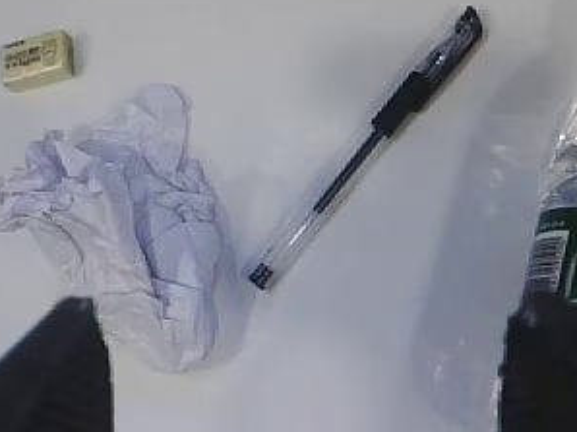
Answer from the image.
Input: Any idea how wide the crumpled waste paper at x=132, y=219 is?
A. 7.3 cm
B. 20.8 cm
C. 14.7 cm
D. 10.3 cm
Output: A
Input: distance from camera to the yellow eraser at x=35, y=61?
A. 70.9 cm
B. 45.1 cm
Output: B
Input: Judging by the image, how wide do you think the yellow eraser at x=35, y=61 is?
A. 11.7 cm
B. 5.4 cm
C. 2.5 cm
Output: C
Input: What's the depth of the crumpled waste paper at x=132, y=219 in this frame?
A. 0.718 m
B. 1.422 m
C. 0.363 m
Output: C
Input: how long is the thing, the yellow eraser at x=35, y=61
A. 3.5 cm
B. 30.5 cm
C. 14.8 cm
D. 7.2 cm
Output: A
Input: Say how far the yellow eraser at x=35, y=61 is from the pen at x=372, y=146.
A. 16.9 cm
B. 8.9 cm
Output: A
